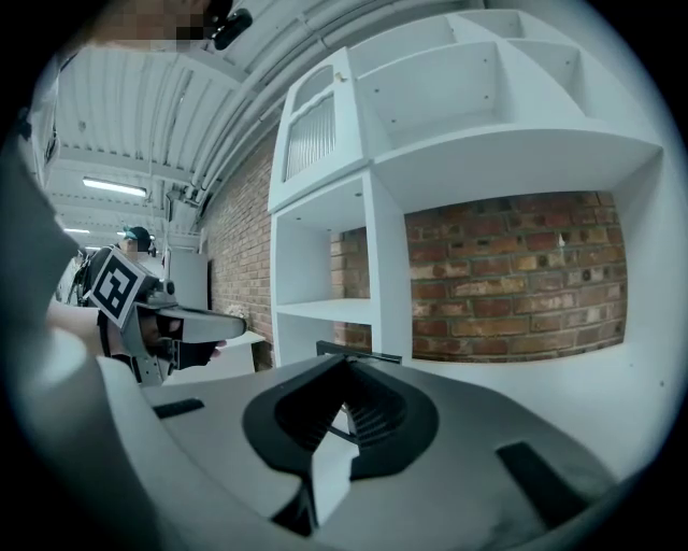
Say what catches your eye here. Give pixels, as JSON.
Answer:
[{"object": "thin dark strip", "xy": [358, 352]}]

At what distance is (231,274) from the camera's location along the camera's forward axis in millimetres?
1381

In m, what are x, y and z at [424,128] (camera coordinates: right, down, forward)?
(0.268, -0.472, 0.400)

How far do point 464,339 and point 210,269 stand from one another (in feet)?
9.061

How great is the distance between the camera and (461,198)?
13.33 inches

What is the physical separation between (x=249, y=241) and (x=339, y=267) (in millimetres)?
913

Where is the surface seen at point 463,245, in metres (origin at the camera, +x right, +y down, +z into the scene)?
(0.357, -0.074, 0.413)

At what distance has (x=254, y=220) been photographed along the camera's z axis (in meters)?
1.156

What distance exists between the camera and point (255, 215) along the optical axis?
1.153 metres

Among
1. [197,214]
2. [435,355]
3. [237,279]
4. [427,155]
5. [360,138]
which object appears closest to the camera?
[427,155]

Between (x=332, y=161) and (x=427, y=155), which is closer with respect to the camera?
(x=427, y=155)

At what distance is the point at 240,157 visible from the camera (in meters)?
1.522

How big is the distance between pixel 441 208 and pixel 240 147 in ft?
6.860

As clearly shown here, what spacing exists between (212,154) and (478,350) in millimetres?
2885

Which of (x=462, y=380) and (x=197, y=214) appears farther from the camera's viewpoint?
(x=197, y=214)

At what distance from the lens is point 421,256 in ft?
1.585

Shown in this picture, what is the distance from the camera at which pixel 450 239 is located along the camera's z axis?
0.434 meters

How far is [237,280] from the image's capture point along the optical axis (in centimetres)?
129.0
